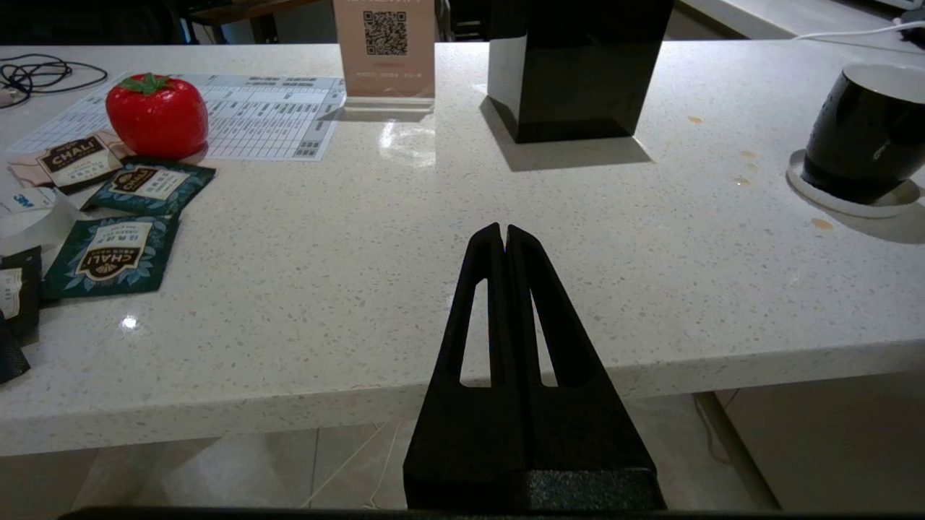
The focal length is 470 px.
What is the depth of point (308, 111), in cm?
53.4
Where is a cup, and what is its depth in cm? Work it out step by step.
Location: (863, 131)
Opposite edges: (857, 202), (879, 64)
Span in pixels = √((879 - 857)² + (202 - 64)²) = 140 px
Actual span ≈ 12.0 cm
Distance = focal length · actual span / span in pixels = 470 · 12.0 / 140 = 40.3 cm
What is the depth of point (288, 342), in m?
0.289
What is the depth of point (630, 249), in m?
0.364
